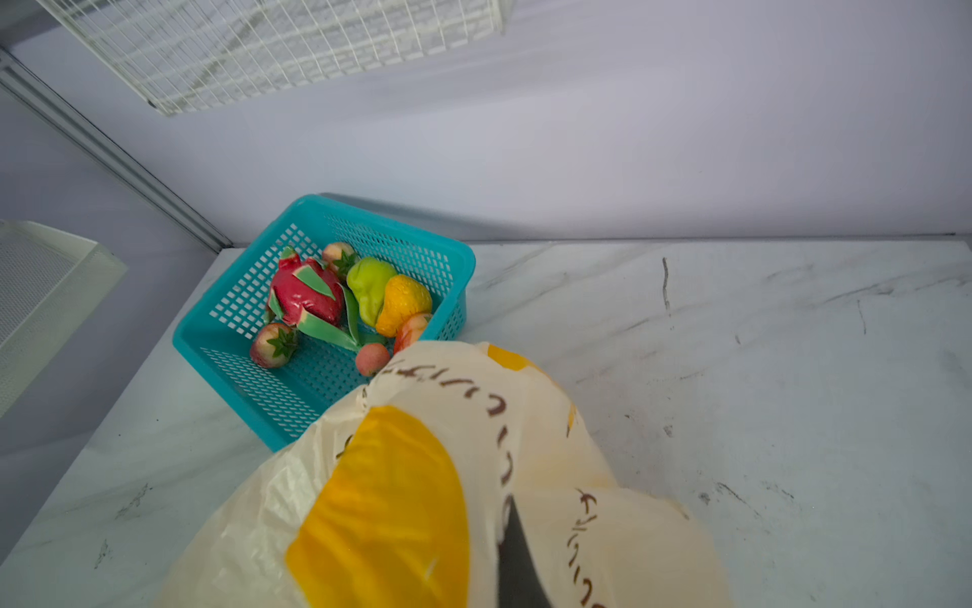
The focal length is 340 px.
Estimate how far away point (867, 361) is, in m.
0.32
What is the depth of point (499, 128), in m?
0.39
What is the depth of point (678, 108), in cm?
32.6
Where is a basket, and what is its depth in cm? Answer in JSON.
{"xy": [278, 400], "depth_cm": 40.3}
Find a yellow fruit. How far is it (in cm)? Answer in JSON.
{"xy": [406, 294], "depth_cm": 42.7}
